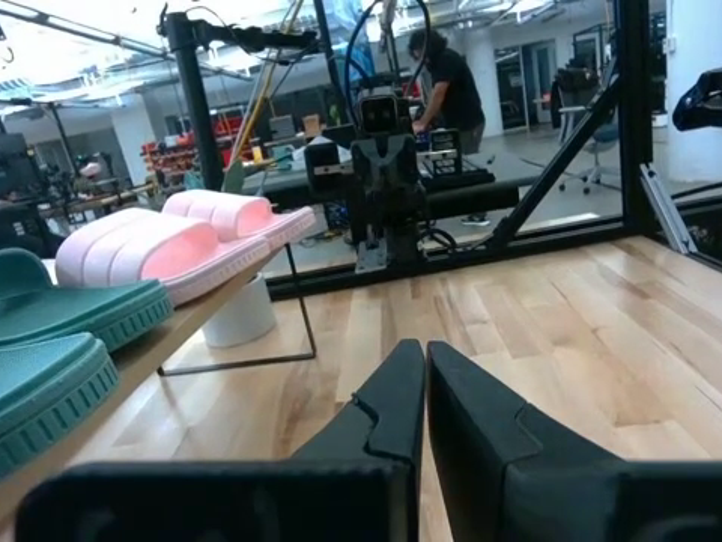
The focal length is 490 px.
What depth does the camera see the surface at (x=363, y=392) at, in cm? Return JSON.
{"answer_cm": 8}
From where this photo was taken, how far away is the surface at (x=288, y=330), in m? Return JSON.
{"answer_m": 0.77}
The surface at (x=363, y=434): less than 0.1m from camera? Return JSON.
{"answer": true}
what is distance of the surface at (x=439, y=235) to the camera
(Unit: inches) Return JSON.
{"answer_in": 35}
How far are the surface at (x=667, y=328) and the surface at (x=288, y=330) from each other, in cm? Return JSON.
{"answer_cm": 52}
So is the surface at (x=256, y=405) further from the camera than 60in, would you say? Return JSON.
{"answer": false}
